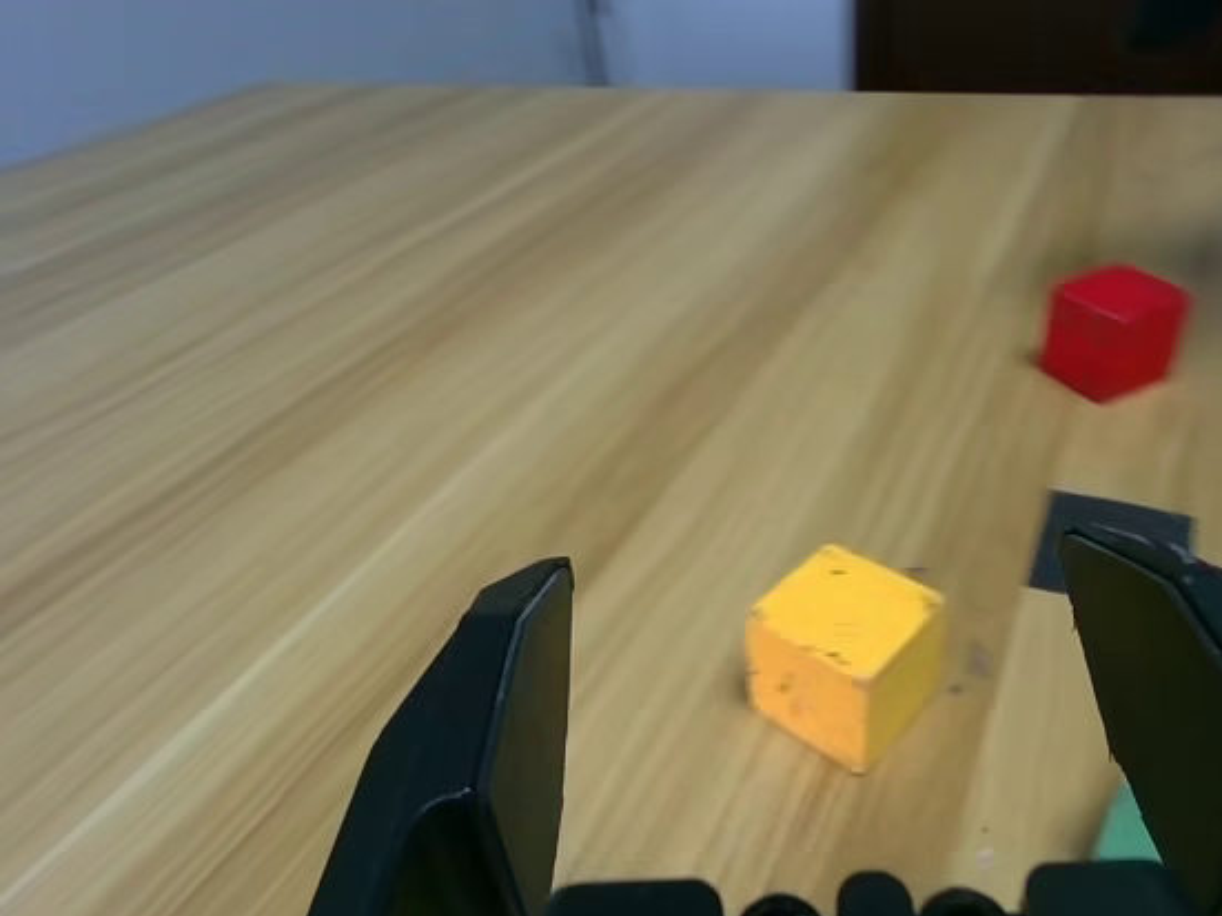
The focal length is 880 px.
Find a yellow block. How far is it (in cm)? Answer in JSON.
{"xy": [843, 650], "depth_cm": 21.9}
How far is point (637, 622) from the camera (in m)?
0.287
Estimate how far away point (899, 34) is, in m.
1.746
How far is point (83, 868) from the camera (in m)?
0.227
